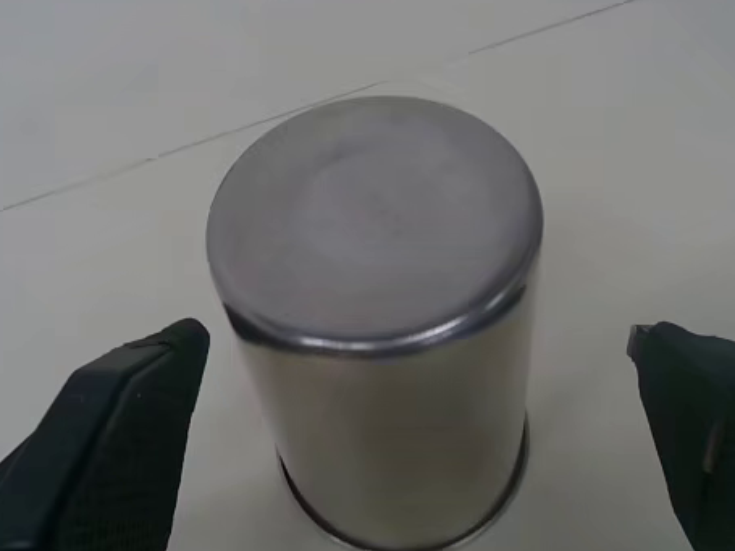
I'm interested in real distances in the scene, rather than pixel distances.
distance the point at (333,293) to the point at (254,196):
2.2 cm
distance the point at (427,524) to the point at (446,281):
5.6 cm
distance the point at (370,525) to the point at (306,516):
1.6 cm
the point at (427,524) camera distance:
11.8 cm
